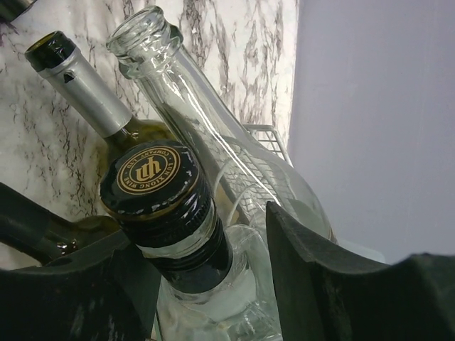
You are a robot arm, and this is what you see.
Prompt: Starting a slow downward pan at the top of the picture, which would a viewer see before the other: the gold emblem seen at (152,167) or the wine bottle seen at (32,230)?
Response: The gold emblem.

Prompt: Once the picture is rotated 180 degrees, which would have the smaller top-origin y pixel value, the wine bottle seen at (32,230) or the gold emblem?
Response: The wine bottle.

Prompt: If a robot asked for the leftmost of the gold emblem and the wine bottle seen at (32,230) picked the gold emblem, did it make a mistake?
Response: Yes.

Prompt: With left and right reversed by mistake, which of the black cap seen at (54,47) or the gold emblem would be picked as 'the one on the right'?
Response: The black cap.

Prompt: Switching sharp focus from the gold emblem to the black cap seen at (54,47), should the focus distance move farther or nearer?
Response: Farther.

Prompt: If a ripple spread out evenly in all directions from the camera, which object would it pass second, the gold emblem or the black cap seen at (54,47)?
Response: The black cap.

